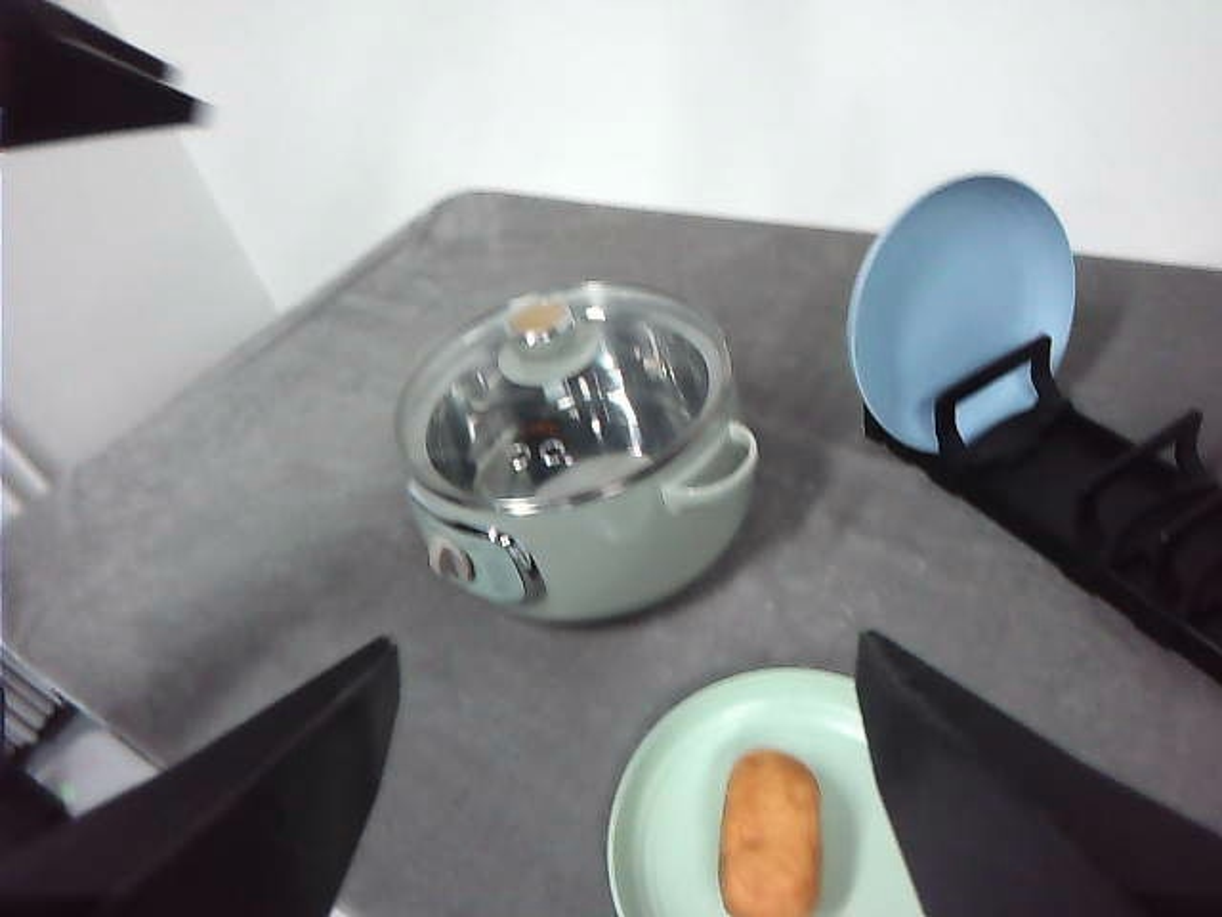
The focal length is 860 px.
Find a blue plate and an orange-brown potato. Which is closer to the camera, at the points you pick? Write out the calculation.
Blue plate: at (969, 276), depth: about 63.8 cm
Orange-brown potato: at (770, 816), depth: about 44.6 cm
Compare the depths: 44.6 < 63.8
Closer to the camera: orange-brown potato
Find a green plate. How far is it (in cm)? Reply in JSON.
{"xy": [799, 711], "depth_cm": 52.6}
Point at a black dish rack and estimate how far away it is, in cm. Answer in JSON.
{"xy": [1121, 516], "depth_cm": 57.3}
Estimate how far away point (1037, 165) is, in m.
0.799
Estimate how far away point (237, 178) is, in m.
1.545
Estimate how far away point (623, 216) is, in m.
1.070
